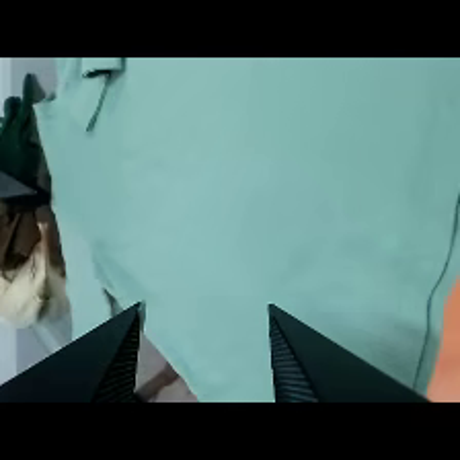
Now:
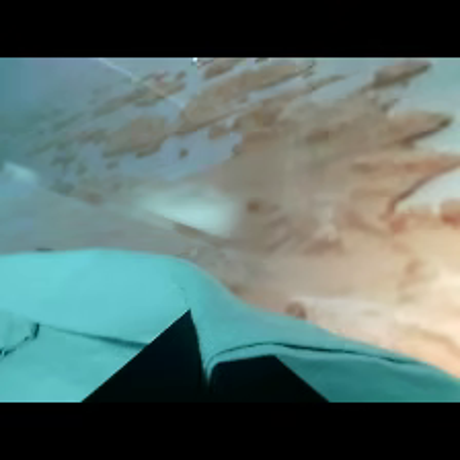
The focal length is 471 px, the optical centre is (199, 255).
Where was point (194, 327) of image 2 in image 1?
on the gripper
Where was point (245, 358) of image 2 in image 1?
on the gripper
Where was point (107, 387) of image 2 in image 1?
on the gripper
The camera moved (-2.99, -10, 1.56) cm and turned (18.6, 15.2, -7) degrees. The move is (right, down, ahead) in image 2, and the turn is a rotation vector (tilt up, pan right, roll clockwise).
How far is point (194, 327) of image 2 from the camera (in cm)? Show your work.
In image 1: it moves with the camera, so can't triangulate
Depth ~ 14.1 cm
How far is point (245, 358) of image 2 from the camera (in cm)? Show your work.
In image 1: it moves with the camera, so can't triangulate
Depth ~ 11.9 cm
